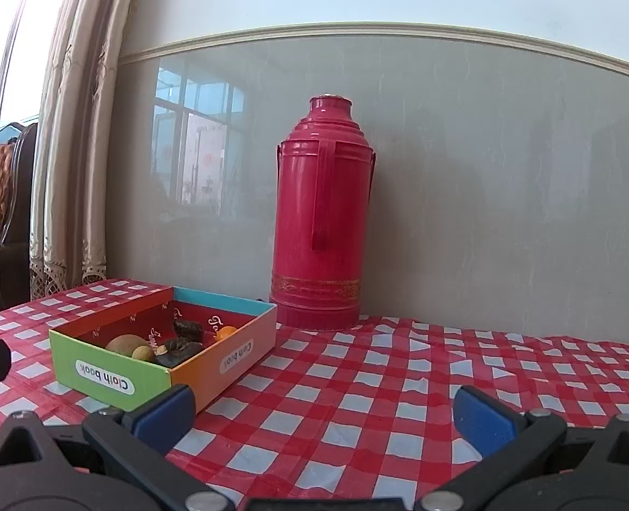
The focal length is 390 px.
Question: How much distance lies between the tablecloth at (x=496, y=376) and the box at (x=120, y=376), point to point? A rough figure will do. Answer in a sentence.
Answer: The box at (x=120, y=376) lies at a distance from the tablecloth at (x=496, y=376) of about 405 mm.

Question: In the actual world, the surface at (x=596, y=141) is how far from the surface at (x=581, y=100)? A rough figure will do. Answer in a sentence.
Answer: The real-world distance between the surface at (x=596, y=141) and the surface at (x=581, y=100) is approximately 81 mm.

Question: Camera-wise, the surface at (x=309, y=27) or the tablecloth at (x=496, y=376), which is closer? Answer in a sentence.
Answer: Depth-wise, of the surface at (x=309, y=27) and the tablecloth at (x=496, y=376), the nearer is the tablecloth at (x=496, y=376).

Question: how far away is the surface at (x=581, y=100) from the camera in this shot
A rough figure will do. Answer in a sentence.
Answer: Along the camera's viewing axis, the surface at (x=581, y=100) is 564 mm out.

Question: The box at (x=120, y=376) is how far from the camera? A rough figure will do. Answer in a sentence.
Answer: The box at (x=120, y=376) has a depth from the camera of 297 mm.

